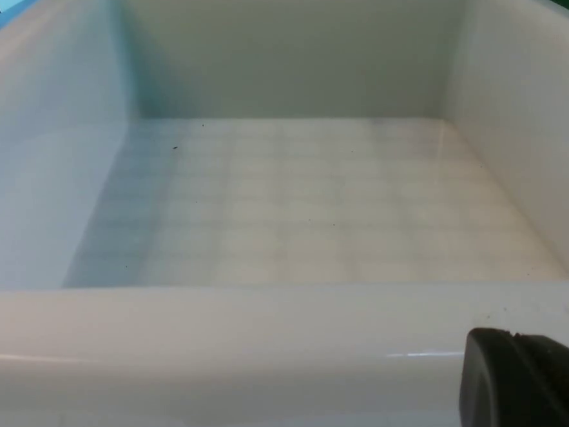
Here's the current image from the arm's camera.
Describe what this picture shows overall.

The view looks into a pale, smooth-walled container with a flat bottom and a thick rounded rim along the near side. Apart from a few tiny dark specks, the inside looks empty. A dark object, probably part of the gripper, pokes into the lower right corner.

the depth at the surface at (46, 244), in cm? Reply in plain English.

Approximately 32 centimeters.

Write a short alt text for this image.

A pale, empty-looking container seen from above its near rim, with a dark gripper part in the corner.

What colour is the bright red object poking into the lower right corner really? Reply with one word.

Black

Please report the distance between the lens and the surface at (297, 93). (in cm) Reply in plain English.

Roughly 58 centimeters from the viewpoint.

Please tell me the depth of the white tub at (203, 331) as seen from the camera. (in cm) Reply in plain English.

About 13 centimeters.

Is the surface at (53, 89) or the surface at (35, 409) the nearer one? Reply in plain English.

It looks like the surface at (35, 409) is nearer.

